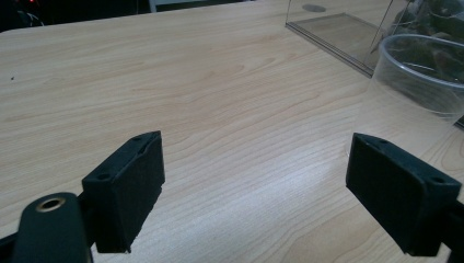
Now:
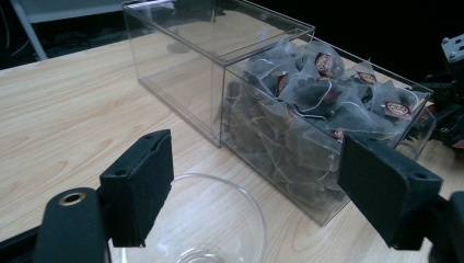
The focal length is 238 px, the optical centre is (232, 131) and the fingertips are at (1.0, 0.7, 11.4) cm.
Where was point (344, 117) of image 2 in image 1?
out of view
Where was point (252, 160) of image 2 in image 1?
[408, 87]
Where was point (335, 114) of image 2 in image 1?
out of view
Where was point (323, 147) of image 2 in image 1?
out of view
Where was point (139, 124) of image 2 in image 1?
[294, 52]
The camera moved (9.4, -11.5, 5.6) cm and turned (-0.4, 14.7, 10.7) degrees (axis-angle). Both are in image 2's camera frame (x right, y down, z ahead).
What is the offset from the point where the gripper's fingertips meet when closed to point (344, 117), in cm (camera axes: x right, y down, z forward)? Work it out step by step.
Same point in image 1: out of view, so can't triangulate
Depth by eye: about 19.2 cm
Right of the camera = (x - centre x) * depth / focal length = (344 - 232) * 19.2 / 238 = 9.0 cm
Down from the camera = (y - centre y) * depth / focal length = (117 - 131) * 19.2 / 238 = -1.1 cm
Offset = (right, down, depth) - fingertips = (9.0, -1.1, 19.2) - (1.0, 0.7, 11.4) = (8.0, -1.8, 7.8) cm
Would closing now pinch that exact spot? no
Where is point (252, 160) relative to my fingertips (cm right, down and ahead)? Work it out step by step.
Same point in image 1: (408, 87)
Lens distortion: small
With the camera's turn undone = (408, 87) rotated by (0.4, -14.7, -10.7) degrees = (318, 69)
Disparity in y = 69 - 160 = -91 px
Pixels from centre = 69 - 131 = -62 px
Depth = (focal length * move down - pixels from centre * move ahead) / disparity = (238 * (-11.5) - (-62) * 5.6) / (-91) = (-2737 - (-347.2)) / (-91) = -2389.8 / (-91) = 26.3 cm
Right of the camera = (x - centre x) * depth / focal length = (252 - 232) * 26.3 / 238 = 2.2 cm
Down from the camera = (y - centre y) * depth / focal length = (160 - 131) * 26.3 / 238 = 3.2 cm
Offset = (right, down, depth) - fingertips = (2.2, 3.2, 26.3) - (1.0, 0.7, 11.4) = (1.2, 2.5, 14.9) cm
Would closing now pinch that exact spot? no
